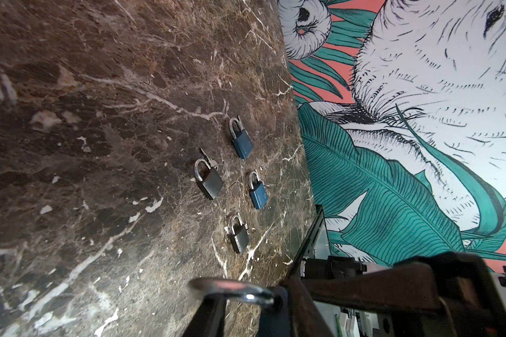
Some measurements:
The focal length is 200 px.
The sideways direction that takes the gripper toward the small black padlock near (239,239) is left.
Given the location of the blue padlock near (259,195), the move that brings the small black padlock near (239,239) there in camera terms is 3 cm to the right, 5 cm up and 6 cm forward.
